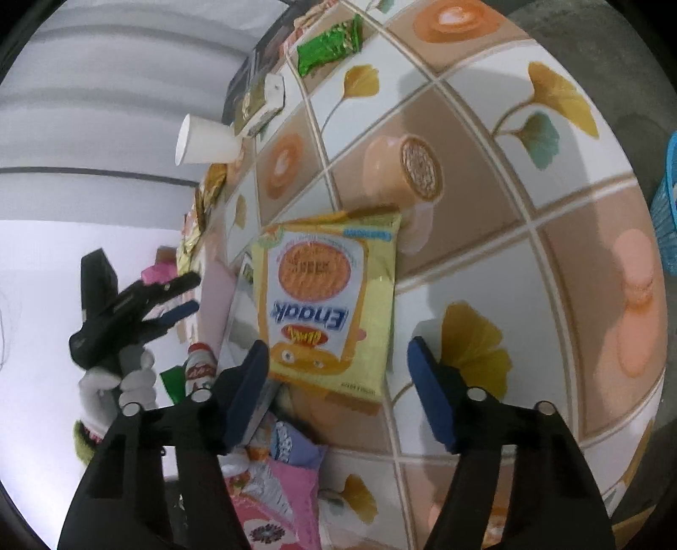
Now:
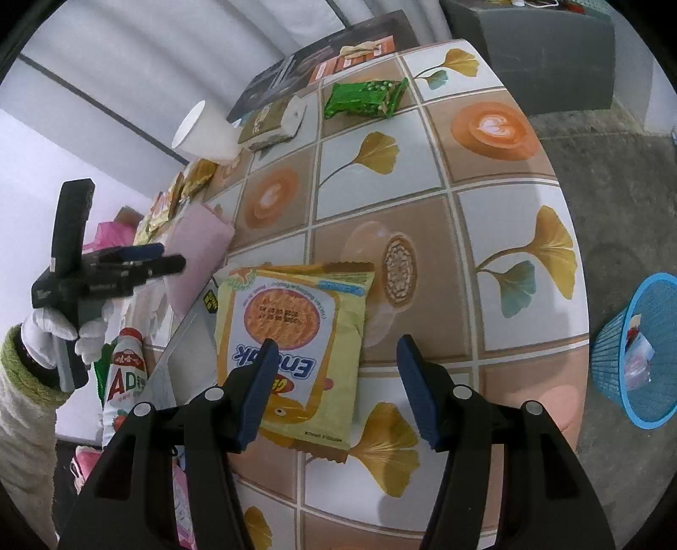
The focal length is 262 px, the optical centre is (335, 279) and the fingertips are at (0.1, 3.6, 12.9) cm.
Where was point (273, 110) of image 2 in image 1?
[254, 92]
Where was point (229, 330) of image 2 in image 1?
[266, 288]
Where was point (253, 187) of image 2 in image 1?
[264, 164]
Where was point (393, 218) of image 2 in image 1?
[397, 126]
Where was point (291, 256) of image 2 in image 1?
[317, 201]
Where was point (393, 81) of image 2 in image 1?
[346, 21]
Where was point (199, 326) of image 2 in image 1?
[243, 300]
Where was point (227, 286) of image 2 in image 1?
[259, 247]
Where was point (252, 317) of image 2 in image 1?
[285, 272]
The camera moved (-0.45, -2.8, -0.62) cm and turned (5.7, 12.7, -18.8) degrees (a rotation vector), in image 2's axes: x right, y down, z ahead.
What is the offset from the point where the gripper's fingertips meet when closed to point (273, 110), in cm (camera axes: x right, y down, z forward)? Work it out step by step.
In image 1: (254, 92)
Lens distortion: too large to triangulate
Depth by eye ~ 23.4 cm
Right of the camera ~ -6.6 cm
Down from the camera ~ -18.3 cm
Offset = (right, down, depth) - fingertips = (-6.6, -18.3, 23.4) - (0.1, 3.6, 12.9) = (-6.7, -21.9, 10.5) cm
Between the fingers? no
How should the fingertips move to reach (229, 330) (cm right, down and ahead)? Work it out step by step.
In image 1: (266, 288)
Lens distortion: too large to triangulate
Depth by eye ~ 14.4 cm
Right of the camera ~ -6.2 cm
Down from the camera ~ 3.0 cm
Offset = (right, down, depth) - fingertips = (-6.2, 3.0, 14.4) - (0.1, 3.6, 12.9) = (-6.3, -0.6, 1.5) cm
Between the fingers? no
